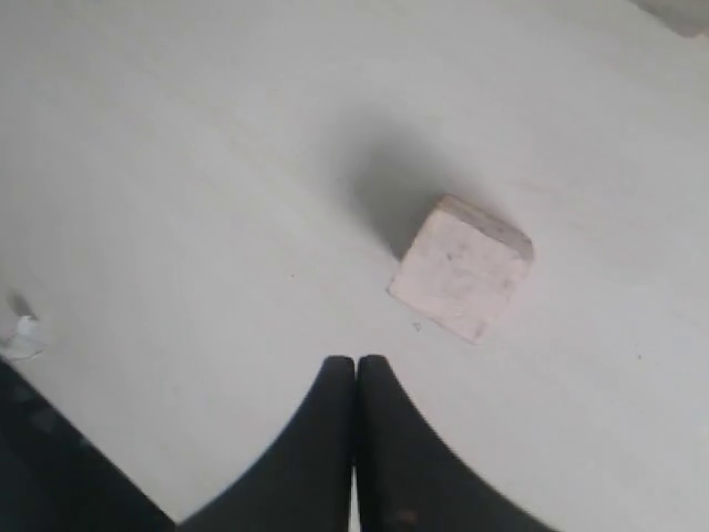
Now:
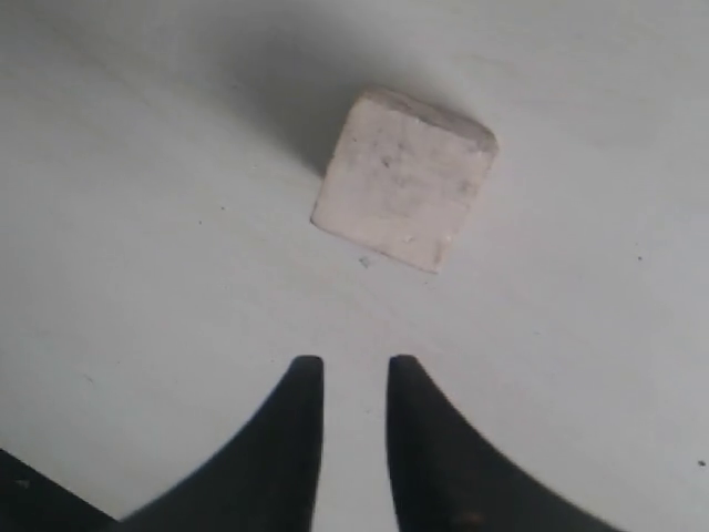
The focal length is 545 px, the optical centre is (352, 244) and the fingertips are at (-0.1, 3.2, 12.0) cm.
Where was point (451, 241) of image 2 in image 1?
[491, 322]
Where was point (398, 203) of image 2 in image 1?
[454, 288]
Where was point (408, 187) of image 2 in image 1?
[463, 278]
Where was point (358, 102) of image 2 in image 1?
[435, 212]
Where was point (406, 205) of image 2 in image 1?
[459, 290]
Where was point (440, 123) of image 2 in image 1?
[494, 235]
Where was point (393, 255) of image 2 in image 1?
[445, 325]
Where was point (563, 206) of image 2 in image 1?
[582, 308]
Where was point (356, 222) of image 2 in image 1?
[421, 296]
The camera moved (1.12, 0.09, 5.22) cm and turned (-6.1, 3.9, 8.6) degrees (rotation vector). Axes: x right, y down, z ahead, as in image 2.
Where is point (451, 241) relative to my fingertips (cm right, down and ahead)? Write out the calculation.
Match in image 1: (491, 322)
Lens distortion: small
Without the rotation = (491, 322) rotated by (6.1, -3.9, -8.6) degrees = (457, 245)
Parallax in x = 457 - 451 = 6 px, too small to triangulate
Depth: about 14.6 cm
Right of the camera = (x - centre x) * depth / focal length = (451 - 352) * 14.6 / 545 = 2.7 cm
Down from the camera = (y - centre y) * depth / focal length = (241 - 244) * 14.6 / 545 = -0.1 cm
From the fingertips = (right, down, depth) - fingertips = (2.7, -0.1, 14.6) - (-0.1, 3.2, 12.0) = (2.8, -3.3, 2.6) cm
Between the fingers? no
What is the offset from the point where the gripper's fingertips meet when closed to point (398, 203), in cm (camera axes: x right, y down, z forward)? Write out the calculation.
Match in image 1: (454, 288)
Lens distortion: small
Without the rotation = (454, 288) rotated by (6.1, -3.9, -8.6) degrees = (417, 217)
Parallax in x = 417 - 398 = 19 px
Pixels from centre = 417 - 352 = 65 px
Depth = (focal length * move right - pixels from centre * move ahead) / parallax = (545 * 1.12 - 65 * 5.22) / 19 = (610.4 - 339.3) / 19 = 271.1 / 19 = 14.3 cm
Right of the camera = (x - centre x) * depth / focal length = (398 - 352) * 14.3 / 545 = 1.2 cm
Down from the camera = (y - centre y) * depth / focal length = (203 - 244) * 14.3 / 545 = -1.1 cm
From the fingertips = (right, down, depth) - fingertips = (1.2, -1.1, 14.3) - (-0.1, 3.2, 12.0) = (1.3, -4.3, 2.3) cm
Between the fingers? no
